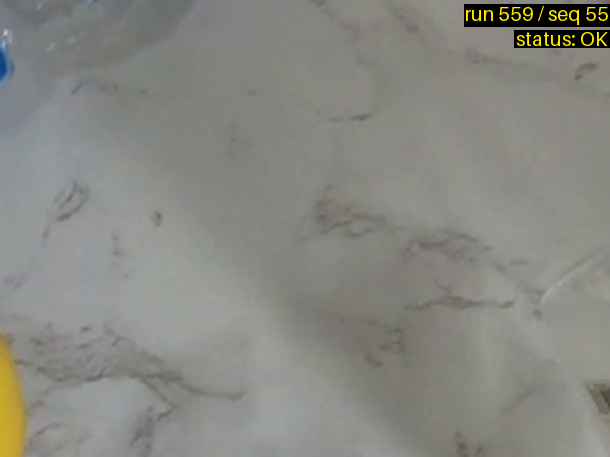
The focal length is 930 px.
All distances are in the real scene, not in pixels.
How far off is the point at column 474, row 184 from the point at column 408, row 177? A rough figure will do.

3 centimetres

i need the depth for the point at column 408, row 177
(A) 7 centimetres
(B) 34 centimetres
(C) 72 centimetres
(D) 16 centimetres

(B) 34 centimetres

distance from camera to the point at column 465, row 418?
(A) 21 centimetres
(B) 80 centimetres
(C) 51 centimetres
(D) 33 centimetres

(D) 33 centimetres

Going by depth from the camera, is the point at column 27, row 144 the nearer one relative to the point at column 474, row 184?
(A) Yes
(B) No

(A) Yes

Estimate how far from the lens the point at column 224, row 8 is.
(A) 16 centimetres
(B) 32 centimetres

(B) 32 centimetres

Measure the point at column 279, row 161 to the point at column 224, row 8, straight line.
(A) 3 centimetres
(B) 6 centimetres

(B) 6 centimetres

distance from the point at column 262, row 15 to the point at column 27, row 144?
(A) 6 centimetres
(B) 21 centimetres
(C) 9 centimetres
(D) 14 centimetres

(C) 9 centimetres

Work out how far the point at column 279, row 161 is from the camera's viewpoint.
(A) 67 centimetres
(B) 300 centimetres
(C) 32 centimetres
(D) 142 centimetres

(C) 32 centimetres

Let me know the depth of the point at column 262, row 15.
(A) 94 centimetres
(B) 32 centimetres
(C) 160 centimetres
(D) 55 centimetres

(B) 32 centimetres

